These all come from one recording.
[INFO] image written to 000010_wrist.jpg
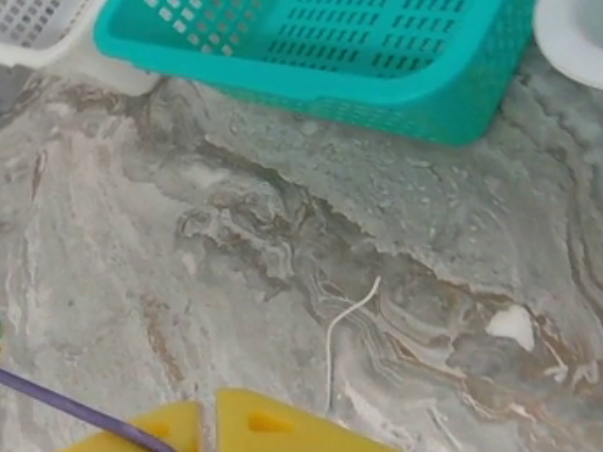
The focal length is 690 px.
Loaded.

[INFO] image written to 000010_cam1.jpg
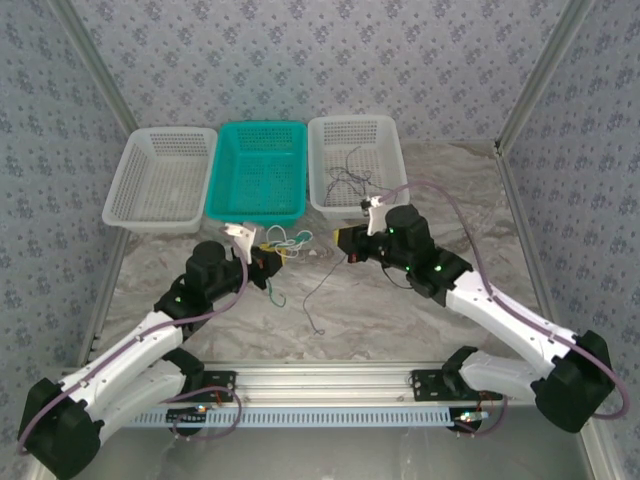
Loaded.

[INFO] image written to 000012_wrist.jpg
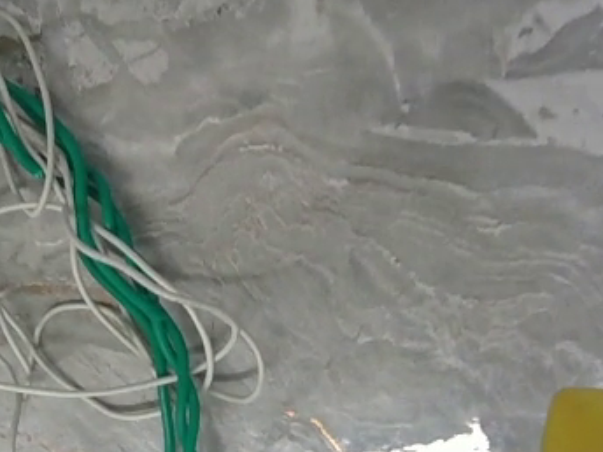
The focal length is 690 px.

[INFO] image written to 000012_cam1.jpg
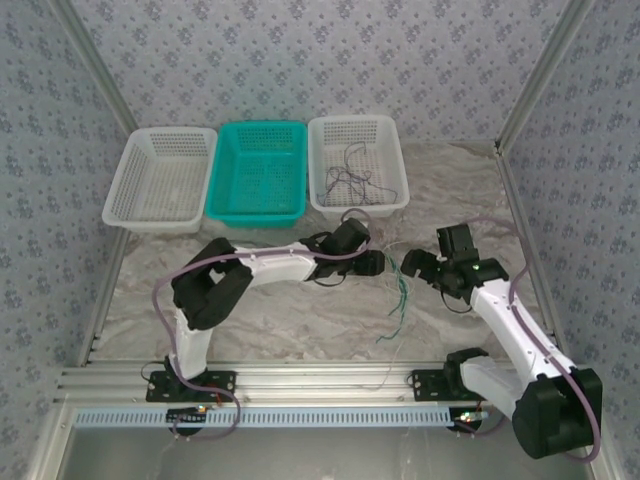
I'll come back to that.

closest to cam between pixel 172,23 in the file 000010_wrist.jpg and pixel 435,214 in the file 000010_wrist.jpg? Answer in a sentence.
For pixel 172,23 in the file 000010_wrist.jpg versus pixel 435,214 in the file 000010_wrist.jpg, closer to the camera is pixel 435,214 in the file 000010_wrist.jpg.

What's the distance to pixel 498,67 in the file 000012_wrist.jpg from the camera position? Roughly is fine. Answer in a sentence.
The z-distance from the camera to pixel 498,67 in the file 000012_wrist.jpg is 7 inches.

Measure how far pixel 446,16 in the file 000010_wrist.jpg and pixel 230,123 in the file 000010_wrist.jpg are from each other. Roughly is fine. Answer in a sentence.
Going straight from pixel 446,16 in the file 000010_wrist.jpg to pixel 230,123 in the file 000010_wrist.jpg covers 6 inches.

